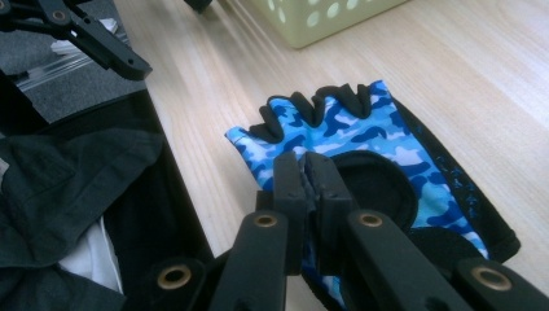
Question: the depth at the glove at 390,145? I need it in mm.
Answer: 133 mm

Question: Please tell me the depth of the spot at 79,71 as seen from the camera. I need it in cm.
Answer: 102.4 cm

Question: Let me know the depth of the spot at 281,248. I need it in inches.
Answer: 2.4 in

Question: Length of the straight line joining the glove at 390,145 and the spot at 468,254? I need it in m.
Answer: 0.058 m

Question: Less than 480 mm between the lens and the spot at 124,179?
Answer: yes

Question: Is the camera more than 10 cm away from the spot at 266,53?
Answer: yes

